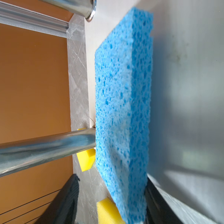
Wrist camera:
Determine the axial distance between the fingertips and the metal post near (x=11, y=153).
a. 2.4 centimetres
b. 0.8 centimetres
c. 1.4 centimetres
a. 2.4 centimetres
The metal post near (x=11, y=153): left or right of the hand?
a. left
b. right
a. left
